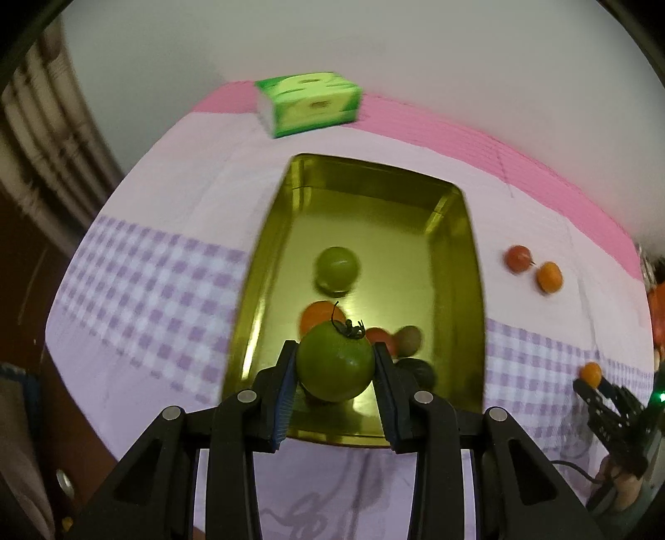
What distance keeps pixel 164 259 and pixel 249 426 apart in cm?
21.9

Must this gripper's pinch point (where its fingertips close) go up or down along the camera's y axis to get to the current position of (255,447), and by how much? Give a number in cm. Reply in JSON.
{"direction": "down", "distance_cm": 1.7}

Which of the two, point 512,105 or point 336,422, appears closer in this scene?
point 336,422

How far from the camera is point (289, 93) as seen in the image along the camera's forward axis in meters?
0.261

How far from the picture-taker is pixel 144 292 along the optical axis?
20.1cm

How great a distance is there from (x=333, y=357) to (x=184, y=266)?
0.189 meters

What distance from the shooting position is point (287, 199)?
0.778 ft

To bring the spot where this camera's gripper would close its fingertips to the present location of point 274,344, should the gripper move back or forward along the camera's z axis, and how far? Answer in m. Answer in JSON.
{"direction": "forward", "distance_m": 0.065}

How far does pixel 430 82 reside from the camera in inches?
13.14

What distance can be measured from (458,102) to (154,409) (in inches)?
24.43

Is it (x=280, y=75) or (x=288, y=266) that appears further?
(x=280, y=75)

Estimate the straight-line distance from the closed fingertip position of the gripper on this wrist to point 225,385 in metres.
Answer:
0.071

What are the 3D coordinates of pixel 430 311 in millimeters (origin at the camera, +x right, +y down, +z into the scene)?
(88, 28, 219)

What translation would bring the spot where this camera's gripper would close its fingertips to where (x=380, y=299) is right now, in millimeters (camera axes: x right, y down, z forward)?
(42, -18, 89)

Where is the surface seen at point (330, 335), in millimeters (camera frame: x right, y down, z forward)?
(-1, 23, 105)

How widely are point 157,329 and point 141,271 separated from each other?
69mm

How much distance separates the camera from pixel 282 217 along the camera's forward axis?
0.230m

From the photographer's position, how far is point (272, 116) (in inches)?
10.92

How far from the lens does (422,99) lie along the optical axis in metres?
0.371

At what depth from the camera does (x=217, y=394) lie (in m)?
0.174

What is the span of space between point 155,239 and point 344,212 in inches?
8.14

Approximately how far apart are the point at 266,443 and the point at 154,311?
19.8 cm

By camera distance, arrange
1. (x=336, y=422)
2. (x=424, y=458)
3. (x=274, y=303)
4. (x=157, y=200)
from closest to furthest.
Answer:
(x=424, y=458)
(x=336, y=422)
(x=274, y=303)
(x=157, y=200)

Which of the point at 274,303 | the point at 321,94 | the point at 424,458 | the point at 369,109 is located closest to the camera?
the point at 424,458

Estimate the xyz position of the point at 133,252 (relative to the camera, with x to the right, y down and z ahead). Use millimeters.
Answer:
(-220, -31, 217)

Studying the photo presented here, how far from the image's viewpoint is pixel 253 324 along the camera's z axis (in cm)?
19.4

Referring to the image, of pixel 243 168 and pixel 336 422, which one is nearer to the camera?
pixel 336 422
